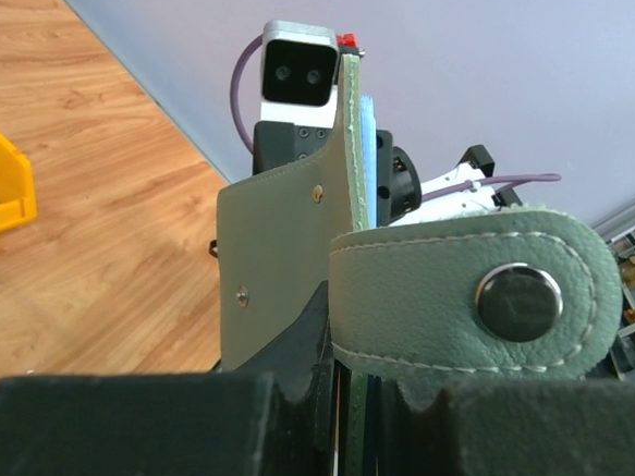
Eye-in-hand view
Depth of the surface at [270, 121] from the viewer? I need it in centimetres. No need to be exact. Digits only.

26

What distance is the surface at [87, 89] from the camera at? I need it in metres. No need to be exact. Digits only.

0.78

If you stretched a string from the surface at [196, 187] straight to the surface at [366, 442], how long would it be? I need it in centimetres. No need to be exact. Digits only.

78

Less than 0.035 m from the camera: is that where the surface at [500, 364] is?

no

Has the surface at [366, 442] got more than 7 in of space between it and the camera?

no

